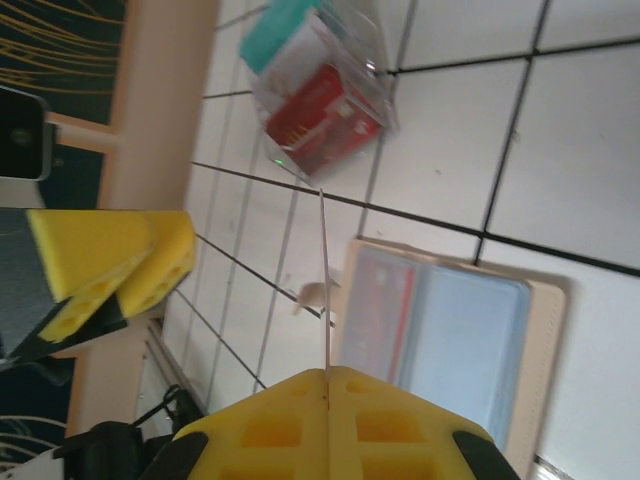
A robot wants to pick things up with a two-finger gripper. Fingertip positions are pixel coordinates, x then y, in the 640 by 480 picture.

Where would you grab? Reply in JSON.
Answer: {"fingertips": [[310, 333], [325, 255]]}

